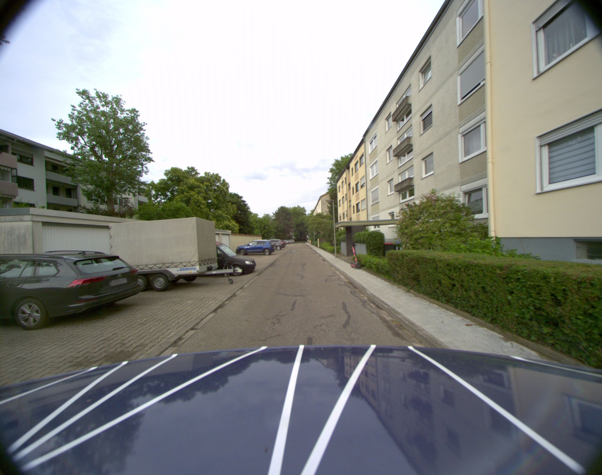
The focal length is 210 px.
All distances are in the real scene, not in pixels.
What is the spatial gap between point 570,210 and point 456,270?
3.20 m

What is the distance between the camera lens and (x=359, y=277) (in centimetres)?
871

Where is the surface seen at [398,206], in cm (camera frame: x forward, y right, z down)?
(1658, 753, -260)

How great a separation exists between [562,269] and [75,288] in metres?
10.2

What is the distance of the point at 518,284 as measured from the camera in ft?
8.43

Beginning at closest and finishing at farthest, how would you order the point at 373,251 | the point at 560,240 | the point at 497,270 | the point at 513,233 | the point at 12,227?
the point at 497,270 < the point at 560,240 < the point at 513,233 < the point at 12,227 < the point at 373,251

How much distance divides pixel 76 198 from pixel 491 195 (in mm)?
41838

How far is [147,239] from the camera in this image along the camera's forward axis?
725 centimetres

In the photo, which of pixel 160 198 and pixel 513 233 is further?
pixel 160 198

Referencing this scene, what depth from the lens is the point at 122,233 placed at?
7250mm

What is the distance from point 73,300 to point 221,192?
3355 centimetres

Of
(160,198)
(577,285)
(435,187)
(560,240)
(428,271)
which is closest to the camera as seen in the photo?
(577,285)

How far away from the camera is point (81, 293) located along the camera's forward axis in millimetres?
4240

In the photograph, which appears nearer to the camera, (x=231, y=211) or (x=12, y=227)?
(x=12, y=227)

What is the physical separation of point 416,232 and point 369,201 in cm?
1722

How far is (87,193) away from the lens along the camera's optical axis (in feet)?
79.7

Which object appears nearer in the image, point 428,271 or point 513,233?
point 428,271

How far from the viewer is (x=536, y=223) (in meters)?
5.10

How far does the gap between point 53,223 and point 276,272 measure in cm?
828

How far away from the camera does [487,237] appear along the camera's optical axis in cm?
714

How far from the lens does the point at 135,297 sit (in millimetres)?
5365

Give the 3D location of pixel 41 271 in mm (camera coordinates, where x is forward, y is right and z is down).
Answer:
(4324, -5332, 645)

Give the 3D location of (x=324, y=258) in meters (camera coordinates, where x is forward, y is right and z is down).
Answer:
(17.59, 1.89, 1.52)
